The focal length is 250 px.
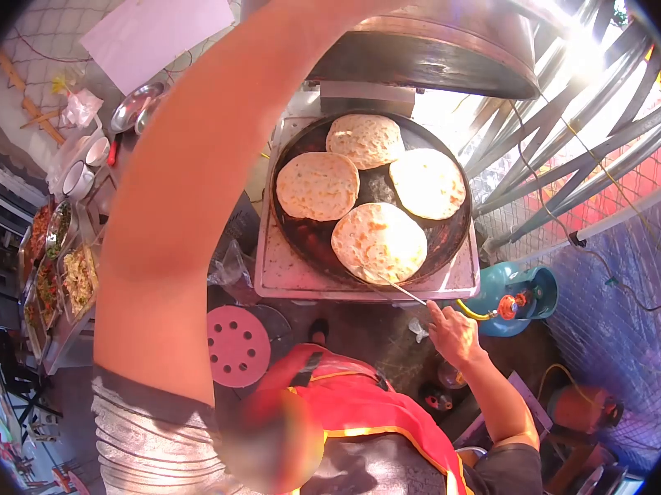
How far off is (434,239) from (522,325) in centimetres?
68.6

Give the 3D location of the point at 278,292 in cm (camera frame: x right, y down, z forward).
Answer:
(-13.2, 11.4, 62.9)

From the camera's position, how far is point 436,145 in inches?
28.00

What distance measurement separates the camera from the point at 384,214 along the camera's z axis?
2.175 ft

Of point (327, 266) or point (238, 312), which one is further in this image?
point (238, 312)

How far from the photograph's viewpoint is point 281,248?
2.233ft

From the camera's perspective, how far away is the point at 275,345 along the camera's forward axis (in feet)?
3.985

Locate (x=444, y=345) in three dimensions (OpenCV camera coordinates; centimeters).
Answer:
(19.9, 17.1, 38.8)

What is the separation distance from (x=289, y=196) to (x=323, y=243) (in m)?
0.164

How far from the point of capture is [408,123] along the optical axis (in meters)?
0.748

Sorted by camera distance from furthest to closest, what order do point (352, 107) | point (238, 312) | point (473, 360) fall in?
point (238, 312) > point (352, 107) > point (473, 360)

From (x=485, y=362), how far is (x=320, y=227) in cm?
50.1

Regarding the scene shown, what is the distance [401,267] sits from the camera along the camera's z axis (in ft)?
1.985

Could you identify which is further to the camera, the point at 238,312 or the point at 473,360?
the point at 238,312

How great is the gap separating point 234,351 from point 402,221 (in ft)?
2.367

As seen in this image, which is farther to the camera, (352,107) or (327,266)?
(352,107)

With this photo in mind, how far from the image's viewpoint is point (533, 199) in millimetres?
862

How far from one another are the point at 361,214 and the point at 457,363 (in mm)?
431

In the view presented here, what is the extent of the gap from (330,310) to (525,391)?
3.534 ft

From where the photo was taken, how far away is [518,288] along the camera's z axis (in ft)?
2.532

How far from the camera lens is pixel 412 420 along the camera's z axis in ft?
0.705

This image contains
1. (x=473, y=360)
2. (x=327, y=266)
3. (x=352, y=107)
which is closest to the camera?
(x=473, y=360)

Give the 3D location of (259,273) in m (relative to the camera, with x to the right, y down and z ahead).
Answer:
(-0.188, 0.070, 0.658)
